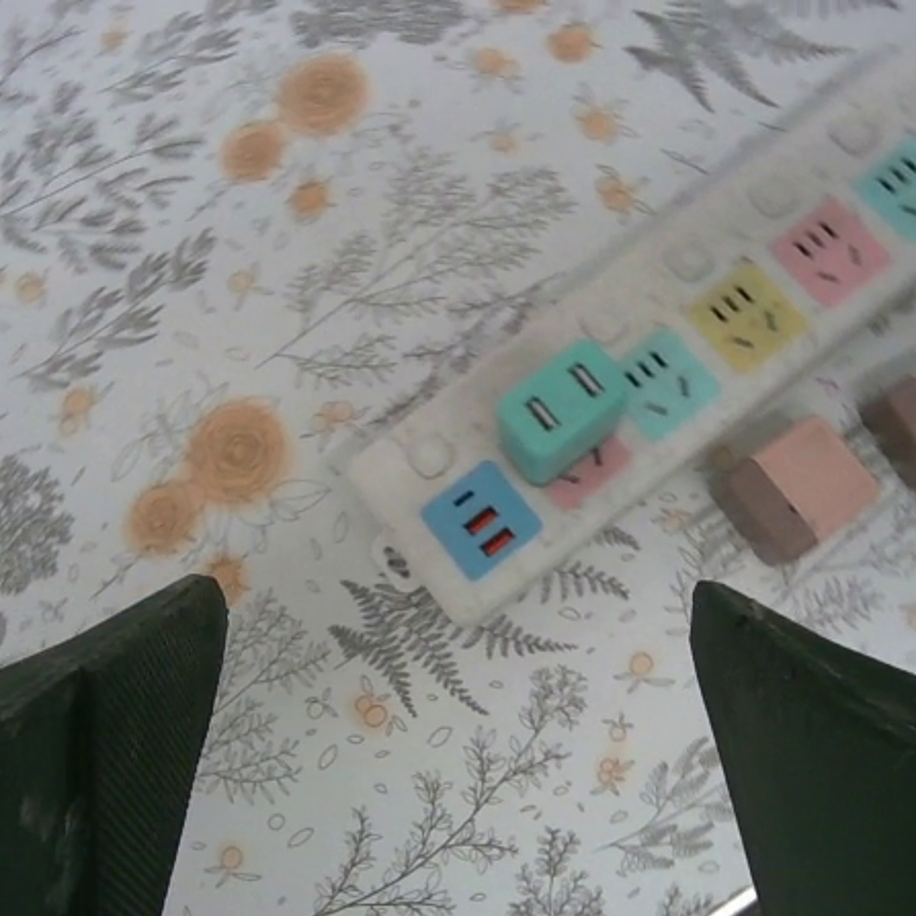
Operator: If someone wants the gripper to touch the socket, which way, left or right, should they move it in the camera's view?
Robot: Right.
Operator: Scanning the image column by column from left to right, which do you reach first, the socket or the teal plug?
Robot: The teal plug.
Operator: Reading the photo row by row from the bottom, which of the teal plug or the socket would you reach first?
Robot: The teal plug.
